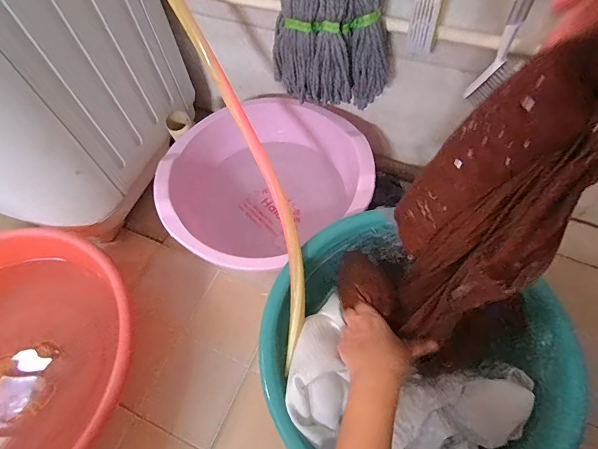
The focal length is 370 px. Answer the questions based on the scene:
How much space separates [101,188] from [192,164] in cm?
17.1

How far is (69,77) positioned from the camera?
0.55 metres

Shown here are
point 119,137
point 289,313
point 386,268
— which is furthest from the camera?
point 119,137

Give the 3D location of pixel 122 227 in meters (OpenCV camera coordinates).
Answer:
(-0.404, 0.008, 0.836)

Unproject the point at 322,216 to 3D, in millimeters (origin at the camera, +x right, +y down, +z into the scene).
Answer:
(53, -17, 819)

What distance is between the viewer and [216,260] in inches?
23.60

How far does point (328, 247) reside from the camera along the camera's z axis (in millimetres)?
594

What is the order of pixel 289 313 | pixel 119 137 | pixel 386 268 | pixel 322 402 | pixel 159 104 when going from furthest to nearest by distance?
pixel 159 104 → pixel 119 137 → pixel 386 268 → pixel 289 313 → pixel 322 402

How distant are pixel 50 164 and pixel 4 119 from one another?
0.09 m

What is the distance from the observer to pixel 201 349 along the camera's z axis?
76.1 centimetres

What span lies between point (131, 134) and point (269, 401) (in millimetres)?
535

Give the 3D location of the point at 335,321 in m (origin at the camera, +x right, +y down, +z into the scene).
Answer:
(0.054, 0.142, 0.538)

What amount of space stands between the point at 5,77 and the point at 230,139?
407mm

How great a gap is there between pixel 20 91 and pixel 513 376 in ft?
2.54

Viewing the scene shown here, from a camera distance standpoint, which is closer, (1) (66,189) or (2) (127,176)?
(1) (66,189)

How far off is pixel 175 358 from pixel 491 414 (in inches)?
22.09

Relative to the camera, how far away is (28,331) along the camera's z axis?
3.050 ft

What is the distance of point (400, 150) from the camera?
0.84 metres

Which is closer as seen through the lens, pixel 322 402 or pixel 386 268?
pixel 322 402

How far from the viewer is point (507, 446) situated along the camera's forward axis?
471 millimetres

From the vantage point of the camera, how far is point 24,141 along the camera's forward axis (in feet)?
1.81

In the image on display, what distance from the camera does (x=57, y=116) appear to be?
550 millimetres

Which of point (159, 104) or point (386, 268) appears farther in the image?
point (159, 104)
